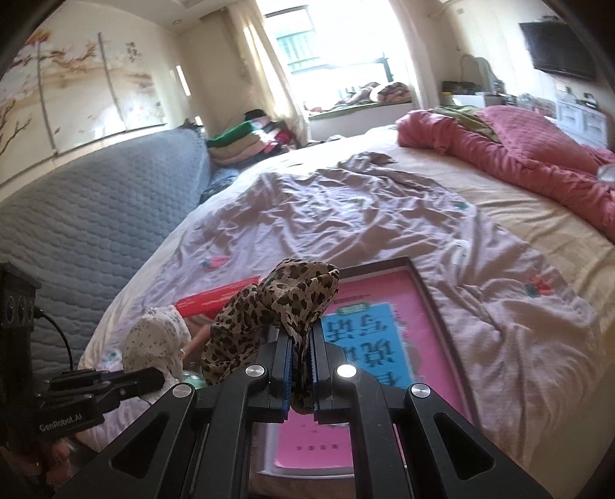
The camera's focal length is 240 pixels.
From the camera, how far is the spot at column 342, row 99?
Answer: 279.7 centimeters
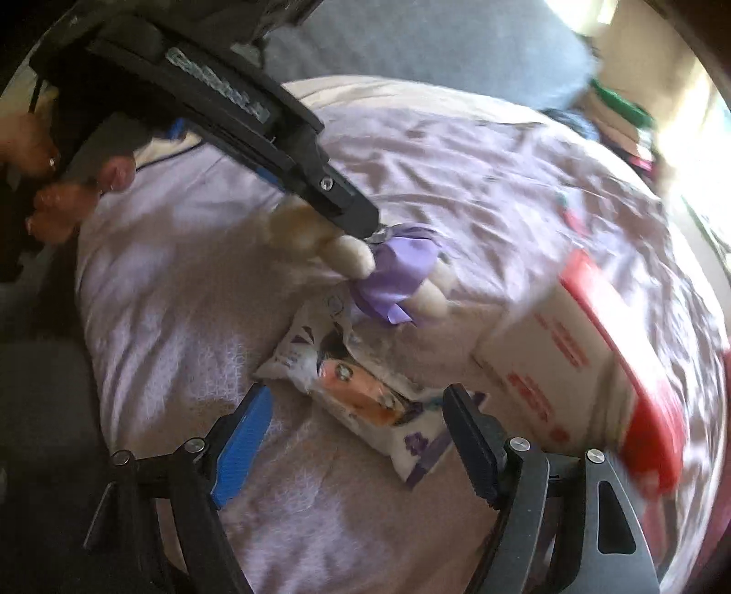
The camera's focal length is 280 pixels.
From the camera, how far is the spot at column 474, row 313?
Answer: 17.4 centimeters
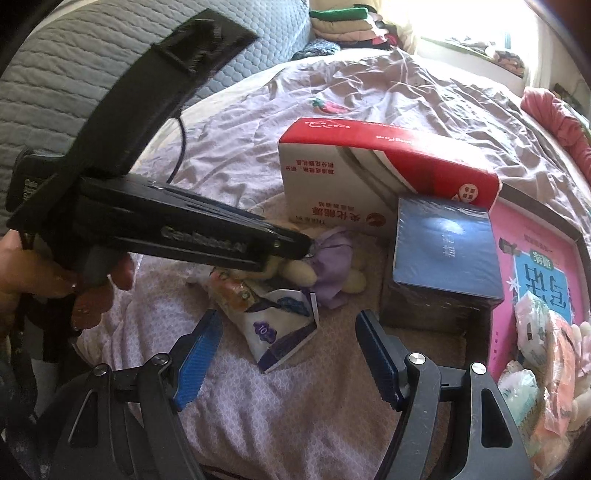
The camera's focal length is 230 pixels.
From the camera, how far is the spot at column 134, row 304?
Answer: 17.3 centimeters
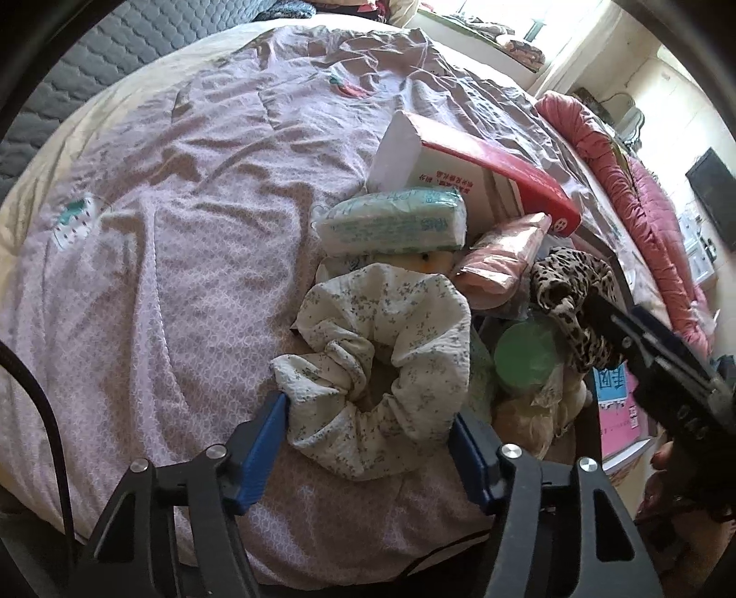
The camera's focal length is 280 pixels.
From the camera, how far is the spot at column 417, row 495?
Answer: 13.2 centimeters
